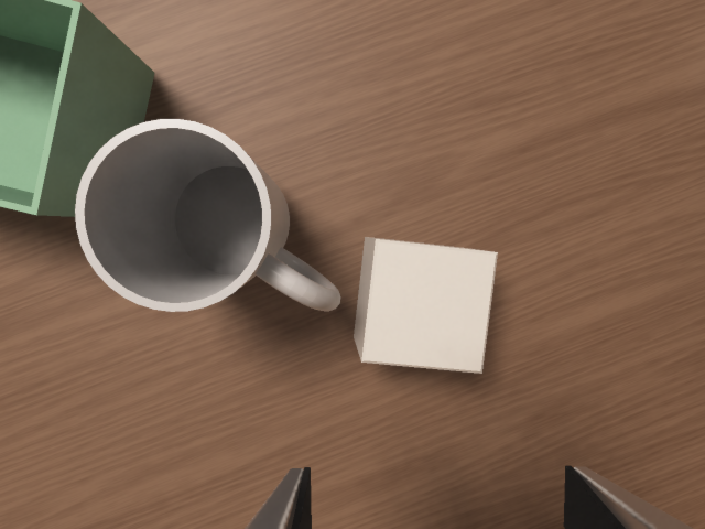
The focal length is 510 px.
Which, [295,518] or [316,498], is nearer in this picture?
[295,518]

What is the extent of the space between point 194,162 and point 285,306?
9.4cm

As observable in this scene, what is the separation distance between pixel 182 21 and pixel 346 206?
13.3 cm

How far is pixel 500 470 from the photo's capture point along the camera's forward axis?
308mm

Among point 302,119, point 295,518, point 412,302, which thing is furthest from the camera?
point 302,119

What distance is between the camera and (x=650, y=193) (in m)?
0.302

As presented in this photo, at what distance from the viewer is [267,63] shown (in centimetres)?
28.2

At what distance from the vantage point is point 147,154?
198mm

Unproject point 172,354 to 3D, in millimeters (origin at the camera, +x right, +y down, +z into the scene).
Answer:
(-102, 51, 290)

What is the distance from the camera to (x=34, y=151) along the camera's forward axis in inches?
10.80

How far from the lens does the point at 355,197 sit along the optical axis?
0.953 ft

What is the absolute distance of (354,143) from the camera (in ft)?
0.945

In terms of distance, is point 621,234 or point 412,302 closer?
point 412,302

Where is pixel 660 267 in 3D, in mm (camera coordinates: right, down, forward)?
(184, 2, 305)

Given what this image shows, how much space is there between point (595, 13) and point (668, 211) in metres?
0.122

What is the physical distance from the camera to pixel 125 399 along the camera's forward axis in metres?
0.290

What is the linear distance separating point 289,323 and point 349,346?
3.7 centimetres
